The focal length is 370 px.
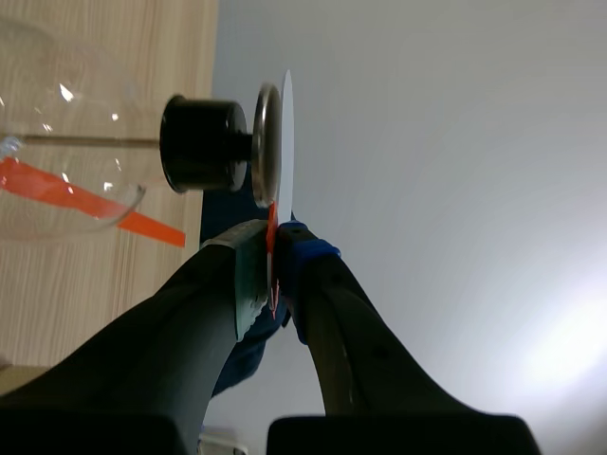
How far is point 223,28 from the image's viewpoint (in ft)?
2.848

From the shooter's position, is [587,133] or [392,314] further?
[392,314]

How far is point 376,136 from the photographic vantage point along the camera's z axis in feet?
3.266

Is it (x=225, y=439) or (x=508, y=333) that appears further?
(x=225, y=439)

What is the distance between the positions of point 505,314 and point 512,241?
0.327 metres

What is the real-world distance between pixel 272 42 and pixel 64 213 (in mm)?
769

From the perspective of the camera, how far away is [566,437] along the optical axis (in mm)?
1751

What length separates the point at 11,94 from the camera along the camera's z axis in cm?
20.6

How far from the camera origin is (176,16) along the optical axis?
44.3 cm

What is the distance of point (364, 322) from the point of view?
0.241ft

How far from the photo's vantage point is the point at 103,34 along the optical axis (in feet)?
0.957

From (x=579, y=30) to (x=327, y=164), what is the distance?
66.8cm

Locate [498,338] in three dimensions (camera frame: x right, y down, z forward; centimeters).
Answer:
(71.4, 43.0, 139.2)

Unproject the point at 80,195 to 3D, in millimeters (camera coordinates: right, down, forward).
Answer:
(-168, -22, 268)

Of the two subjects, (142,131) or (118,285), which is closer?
(142,131)

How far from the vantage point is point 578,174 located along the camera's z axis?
3.348 feet

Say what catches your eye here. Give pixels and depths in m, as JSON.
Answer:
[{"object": "stopper", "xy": [200, 142], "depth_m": 0.137}]

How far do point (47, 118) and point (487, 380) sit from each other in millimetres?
1758
